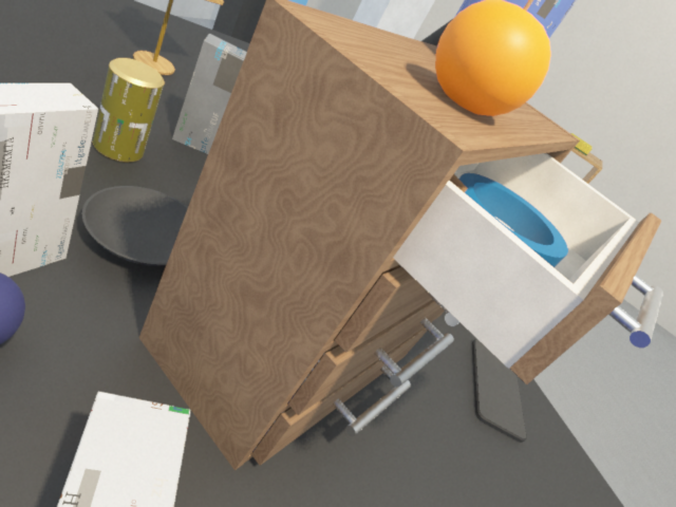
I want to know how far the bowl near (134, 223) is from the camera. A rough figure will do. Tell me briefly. Roughly 579 mm from the viewpoint.
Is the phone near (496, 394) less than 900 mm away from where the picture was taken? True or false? true
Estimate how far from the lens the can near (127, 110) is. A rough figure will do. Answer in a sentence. The camera is 610 mm from the can near (127, 110).
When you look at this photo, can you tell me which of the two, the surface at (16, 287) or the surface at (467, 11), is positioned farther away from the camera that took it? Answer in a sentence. The surface at (16, 287) is deeper.
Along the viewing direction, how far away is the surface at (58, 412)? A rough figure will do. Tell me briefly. 385 mm, roughly.
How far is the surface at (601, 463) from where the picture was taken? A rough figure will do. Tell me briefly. Roughly 1885 mm from the viewpoint.
